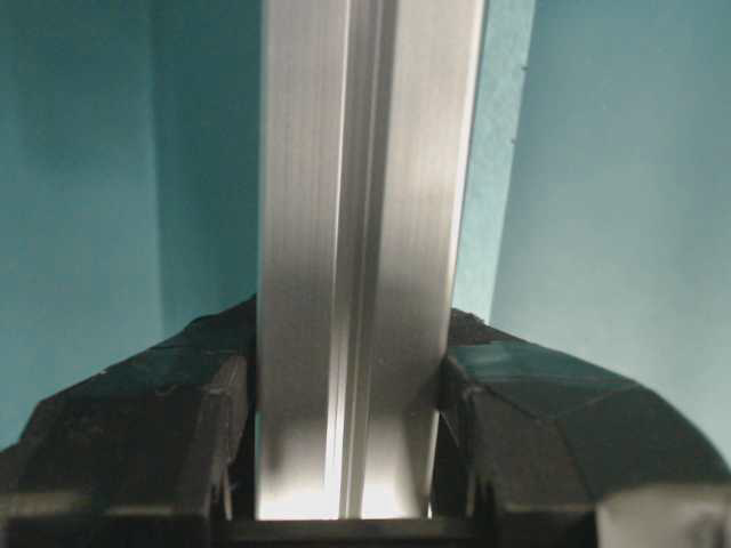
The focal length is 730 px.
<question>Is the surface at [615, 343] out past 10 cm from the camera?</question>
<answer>Yes</answer>
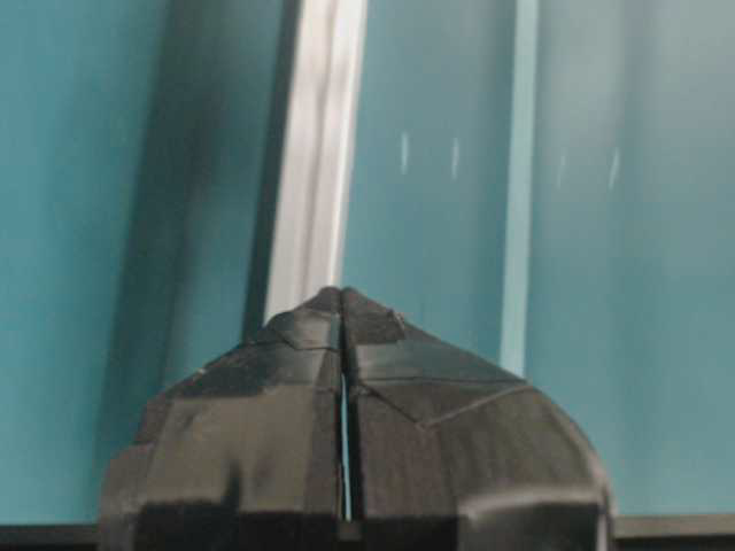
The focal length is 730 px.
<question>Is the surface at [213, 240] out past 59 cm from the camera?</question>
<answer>No</answer>
